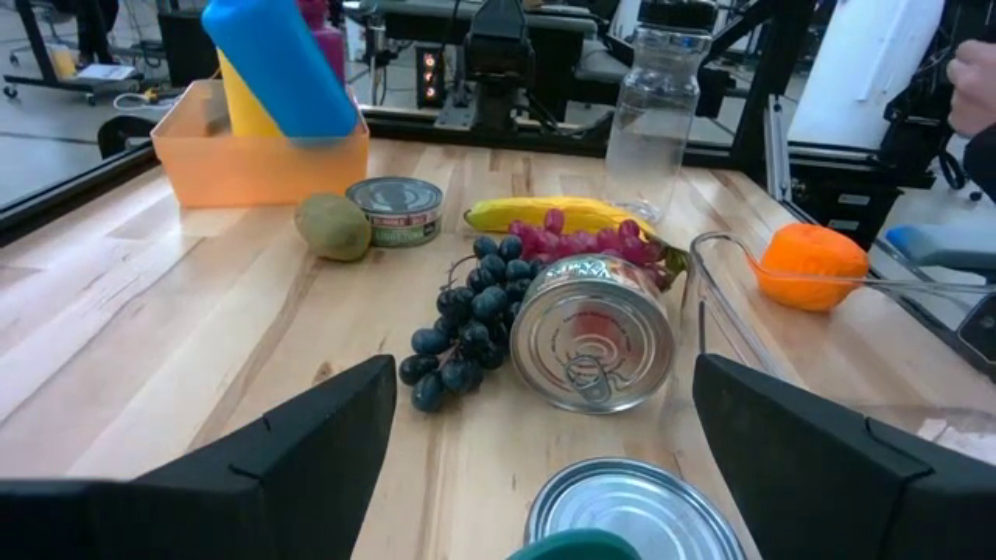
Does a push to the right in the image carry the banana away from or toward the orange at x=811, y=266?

Toward

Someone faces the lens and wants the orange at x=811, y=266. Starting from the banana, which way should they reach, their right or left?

Left

